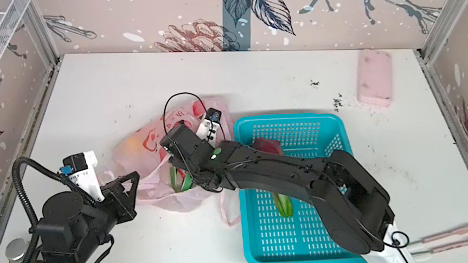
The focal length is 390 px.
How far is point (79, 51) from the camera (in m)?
1.285
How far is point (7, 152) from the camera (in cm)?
105.3
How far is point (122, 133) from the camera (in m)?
1.035
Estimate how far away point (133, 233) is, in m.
0.877
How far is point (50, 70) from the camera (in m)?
1.291
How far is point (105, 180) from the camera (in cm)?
70.8
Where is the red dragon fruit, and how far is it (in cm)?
(260, 145), 93.2 cm
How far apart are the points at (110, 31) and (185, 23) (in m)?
0.238
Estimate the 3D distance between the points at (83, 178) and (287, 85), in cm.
68.2
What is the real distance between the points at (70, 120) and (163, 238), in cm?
44.3
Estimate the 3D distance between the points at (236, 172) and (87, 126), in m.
0.571
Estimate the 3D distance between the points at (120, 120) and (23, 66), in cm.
33.8
